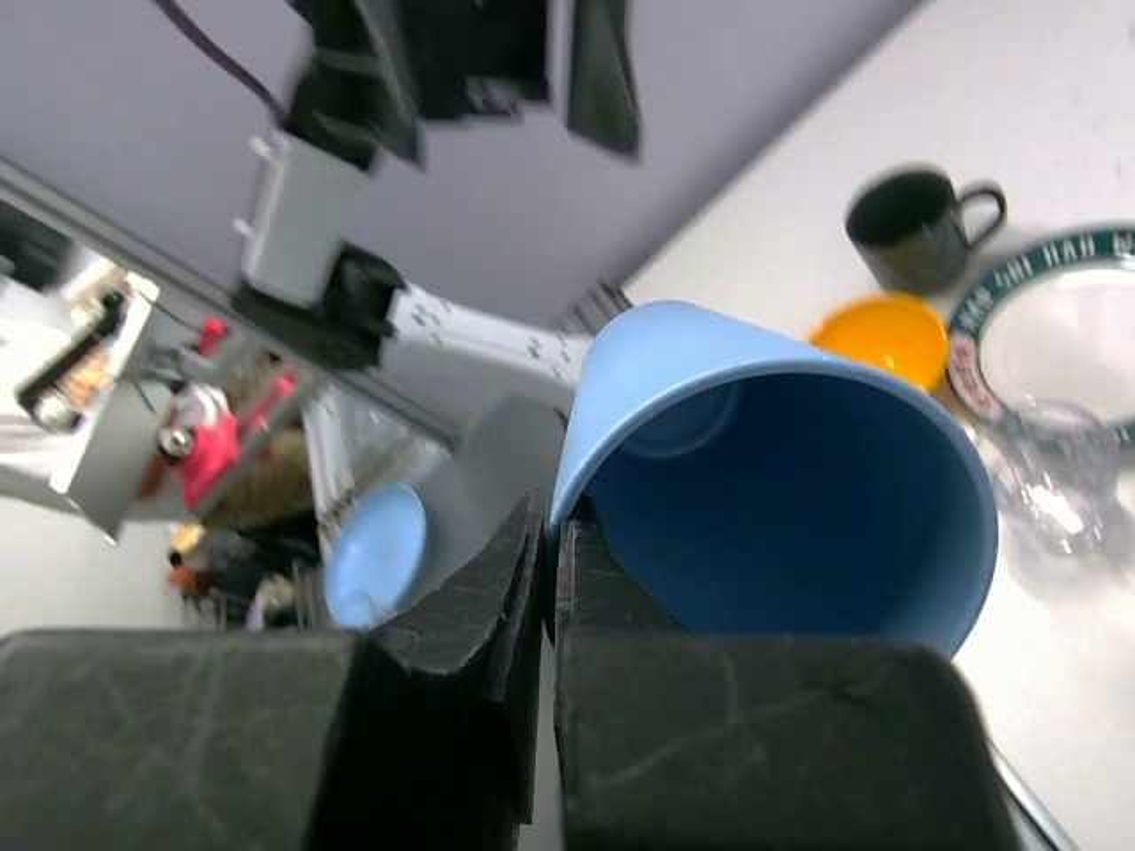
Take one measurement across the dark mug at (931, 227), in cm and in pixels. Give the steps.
Physical size ≈ 10.4 cm
Edges: (878, 181), (967, 258)
Apparent size = √((967 − 878)² + (258 − 181)²) = 118 px
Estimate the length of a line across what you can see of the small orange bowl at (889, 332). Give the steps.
Physical size ≈ 10.8 cm
Edges: (838, 310), (947, 356)
Apparent size = √((947 − 838)² + (356 − 310)²) = 118 px
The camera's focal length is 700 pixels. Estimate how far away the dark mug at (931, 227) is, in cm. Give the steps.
Depth = focal length × physical size / apparent size = 700 × 10.4 / 118 = 61.7 cm
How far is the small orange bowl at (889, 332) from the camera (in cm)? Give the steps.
Depth = focal length × physical size / apparent size = 700 × 10.8 / 118 = 64.1 cm
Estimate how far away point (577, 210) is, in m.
0.870
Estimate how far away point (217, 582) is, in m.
2.120
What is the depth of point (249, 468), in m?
1.417
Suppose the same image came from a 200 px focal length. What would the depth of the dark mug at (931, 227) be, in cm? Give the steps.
Depth = focal length × physical size / apparent size = 200 × 10.4 / 118 = 17.6 cm
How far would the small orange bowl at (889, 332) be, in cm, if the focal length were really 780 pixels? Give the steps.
Depth = focal length × physical size / apparent size = 780 × 10.8 / 118 = 71.4 cm
